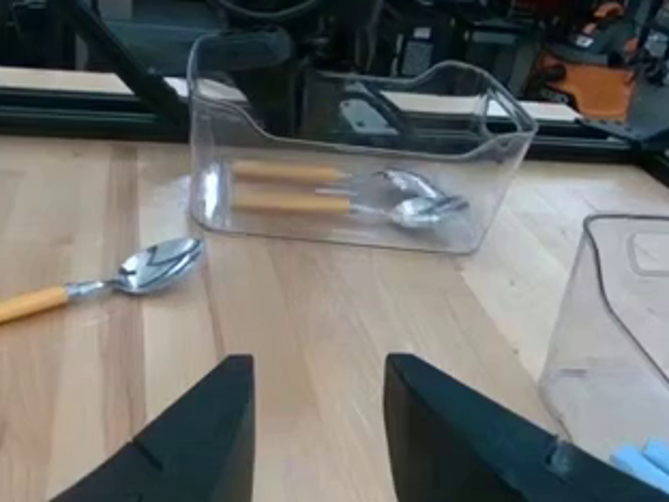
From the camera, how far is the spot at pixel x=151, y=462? Depth: 6.7 centimetres.
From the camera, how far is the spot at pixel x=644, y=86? Depth: 393.0 centimetres.
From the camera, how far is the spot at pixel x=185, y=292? Depth: 44.0 centimetres.
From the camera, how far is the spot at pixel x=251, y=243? Depth: 50.6 centimetres.
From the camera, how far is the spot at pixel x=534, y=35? Depth: 311.1 centimetres.
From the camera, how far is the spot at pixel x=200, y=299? Depth: 43.6 centimetres.
